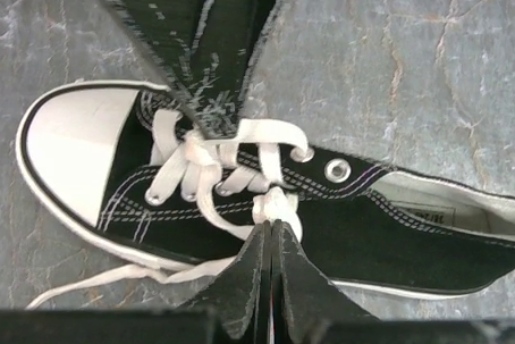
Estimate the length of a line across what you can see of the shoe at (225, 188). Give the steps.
Actual size ≈ 21.5 cm
Opposite edges: (29, 184), (492, 194)
Size in the image = √((492 - 29)² + (194 - 184)²) = 463 px
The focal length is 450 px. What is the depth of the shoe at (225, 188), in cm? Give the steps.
Depth = focal length × actual size / size in the image = 450 × 21.5 / 463 = 20.9 cm
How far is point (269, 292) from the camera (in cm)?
9.3
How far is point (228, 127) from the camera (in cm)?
17.0
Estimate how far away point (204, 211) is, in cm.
20.7
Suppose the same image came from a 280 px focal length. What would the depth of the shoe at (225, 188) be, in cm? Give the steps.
Depth = focal length × actual size / size in the image = 280 × 21.5 / 463 = 13.0 cm
